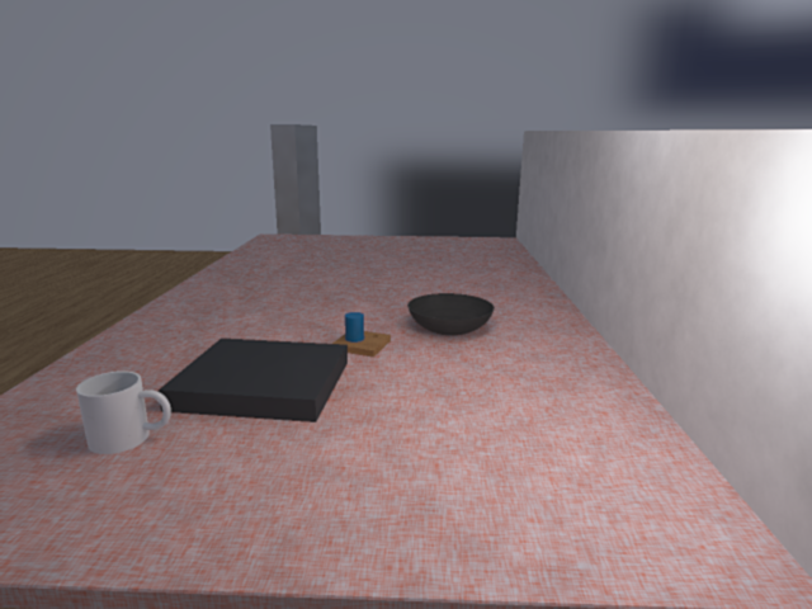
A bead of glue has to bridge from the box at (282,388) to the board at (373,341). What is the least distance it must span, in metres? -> 0.045
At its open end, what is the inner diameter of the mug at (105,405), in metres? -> 0.073
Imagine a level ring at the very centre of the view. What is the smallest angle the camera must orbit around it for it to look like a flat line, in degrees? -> 18
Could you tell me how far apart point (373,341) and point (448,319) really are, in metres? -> 0.240
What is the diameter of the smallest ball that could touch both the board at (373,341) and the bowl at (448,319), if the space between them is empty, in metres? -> 0.067
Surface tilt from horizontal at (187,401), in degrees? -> 90
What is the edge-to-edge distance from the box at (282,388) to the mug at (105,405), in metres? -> 0.043
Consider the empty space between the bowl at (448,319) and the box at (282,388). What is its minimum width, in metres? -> 0.193
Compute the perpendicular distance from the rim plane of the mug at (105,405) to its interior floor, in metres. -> 0.085
